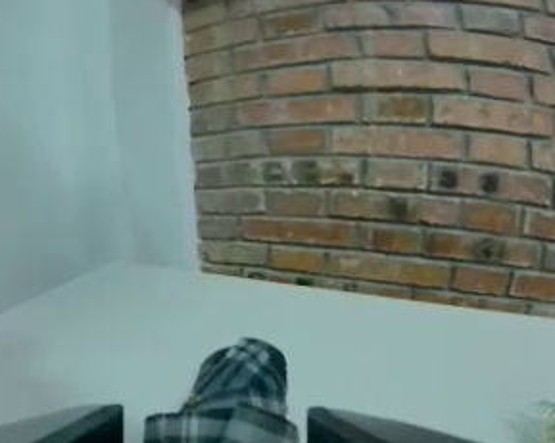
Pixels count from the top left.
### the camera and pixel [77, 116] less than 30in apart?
Yep.

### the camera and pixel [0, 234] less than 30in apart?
Yep.

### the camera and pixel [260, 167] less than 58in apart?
Yep.

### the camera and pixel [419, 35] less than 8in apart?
Nope.

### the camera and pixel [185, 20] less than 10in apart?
Nope.

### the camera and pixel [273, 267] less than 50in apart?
Yep.

